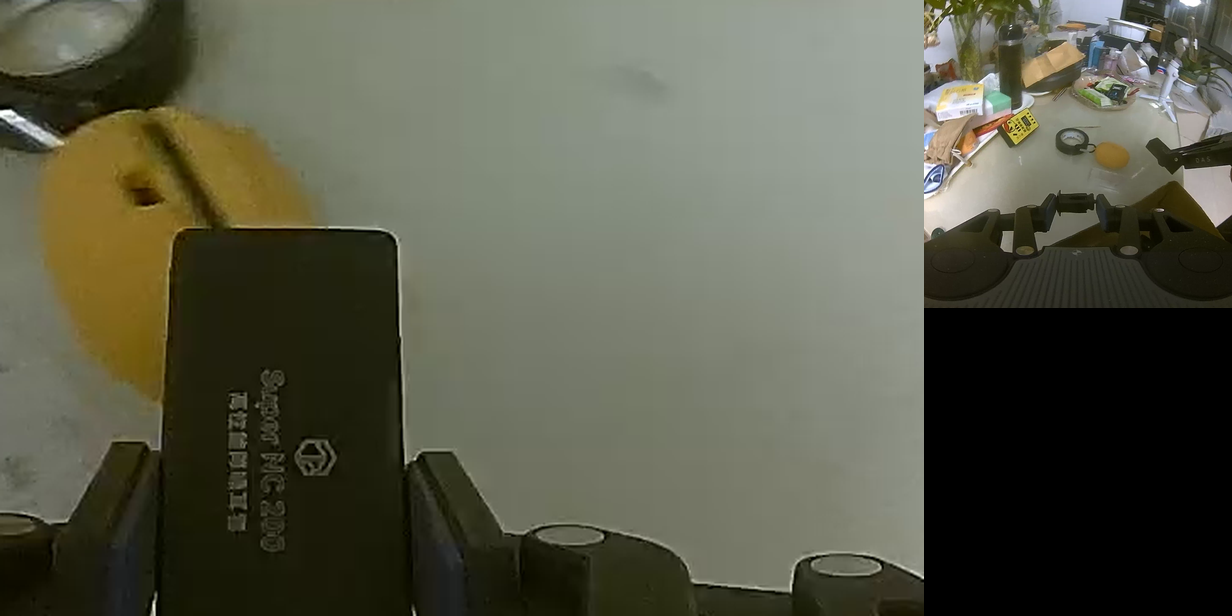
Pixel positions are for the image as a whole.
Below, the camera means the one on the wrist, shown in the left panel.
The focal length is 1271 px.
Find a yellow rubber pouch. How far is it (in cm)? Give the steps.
Pixel: (117, 246)
Endpoints: (70, 319), (236, 127)
Size in the image = √((236 - 70)² + (319 - 127)²) = 254 px
Actual size ≈ 5.3 cm
Depth = focal length · actual size / size in the image = 1271 · 5.3 / 254 = 26.5 cm
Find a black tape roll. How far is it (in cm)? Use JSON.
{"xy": [58, 26], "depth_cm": 33.6}
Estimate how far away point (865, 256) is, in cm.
28.0
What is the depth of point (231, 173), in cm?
26.0
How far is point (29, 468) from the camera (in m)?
0.26
